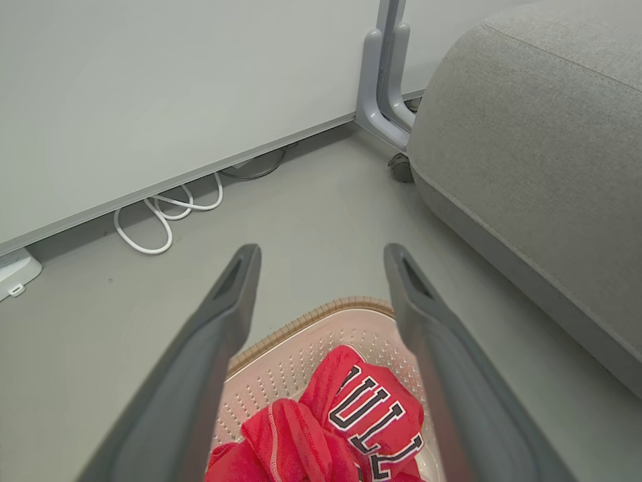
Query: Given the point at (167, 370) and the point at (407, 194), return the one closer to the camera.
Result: point at (167, 370)
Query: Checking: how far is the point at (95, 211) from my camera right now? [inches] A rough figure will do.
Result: 20
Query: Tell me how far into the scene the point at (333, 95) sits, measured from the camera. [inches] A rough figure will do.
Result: 25
